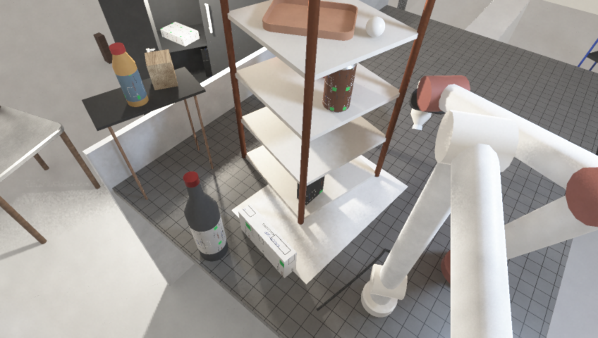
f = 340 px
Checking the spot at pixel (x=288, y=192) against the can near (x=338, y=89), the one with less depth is the can near (x=338, y=89).
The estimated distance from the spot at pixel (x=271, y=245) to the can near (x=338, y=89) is 40.1 cm.
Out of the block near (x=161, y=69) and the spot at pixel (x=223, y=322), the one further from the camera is the spot at pixel (x=223, y=322).
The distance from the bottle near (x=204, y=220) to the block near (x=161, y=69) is 39.5 cm.
